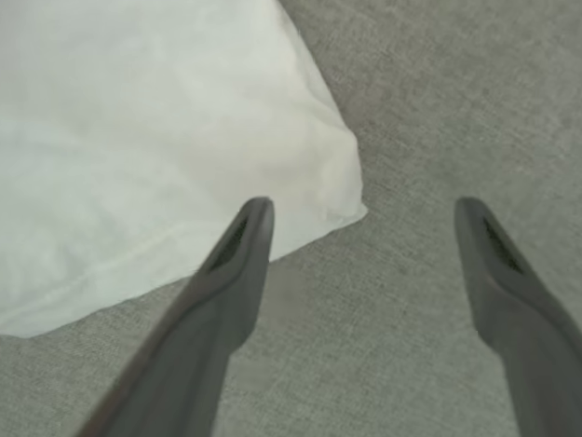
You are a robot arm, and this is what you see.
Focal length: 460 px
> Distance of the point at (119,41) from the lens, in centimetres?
Around 13.4 cm.
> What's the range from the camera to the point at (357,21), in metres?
It's 0.134 m away.
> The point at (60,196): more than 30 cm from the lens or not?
Nope
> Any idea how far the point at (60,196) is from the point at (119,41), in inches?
Best guess: 2.0 in.
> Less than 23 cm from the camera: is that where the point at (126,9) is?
Yep
